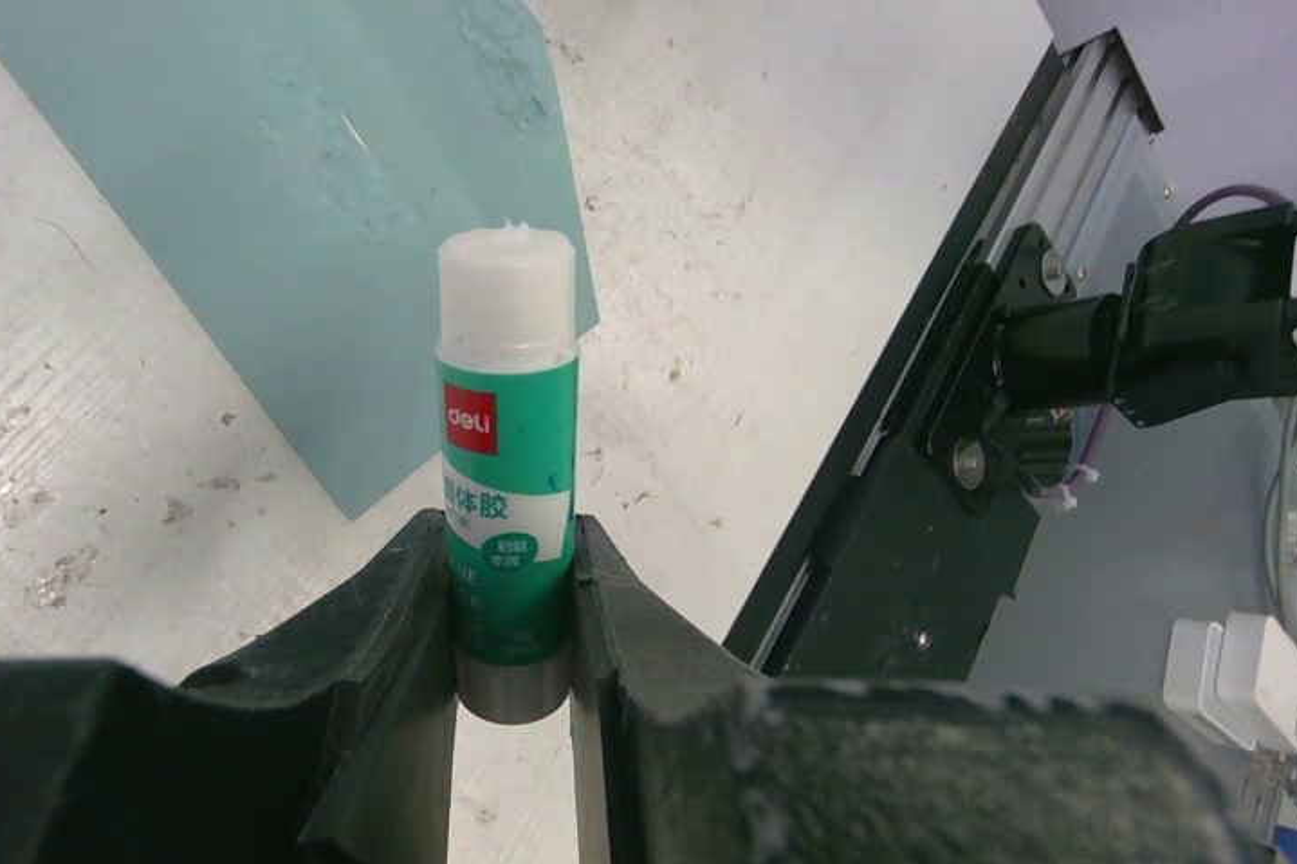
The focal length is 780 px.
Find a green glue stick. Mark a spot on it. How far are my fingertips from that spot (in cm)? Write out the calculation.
Where the fingertips would meet: at (511, 531), depth ≈ 14.9 cm
Green glue stick: at (507, 350), depth ≈ 9.6 cm
Forward = object depth - fingertip depth = 9.6 - 14.9 = -5.3 cm
Right of the fingertips ≈ 0.1 cm
Down from the fingertips ≈ -2.8 cm
Straight-line distance = sqrt(forward^2 + right^2 + down^2) = sqrt((-5.3)^2 + 0.1^2 + (-2.8)^2) = 6.0 cm
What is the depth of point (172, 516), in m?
0.241
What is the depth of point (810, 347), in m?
0.395
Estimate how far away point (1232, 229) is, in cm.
35.8
